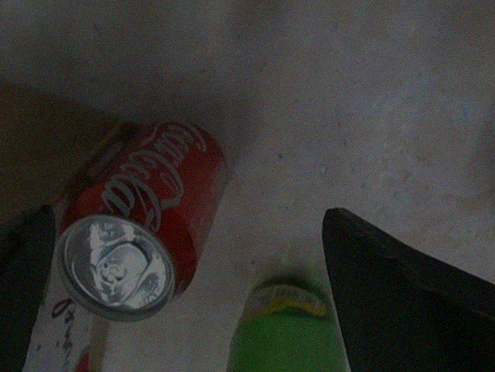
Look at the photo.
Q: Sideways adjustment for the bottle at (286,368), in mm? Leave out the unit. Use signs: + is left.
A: -47
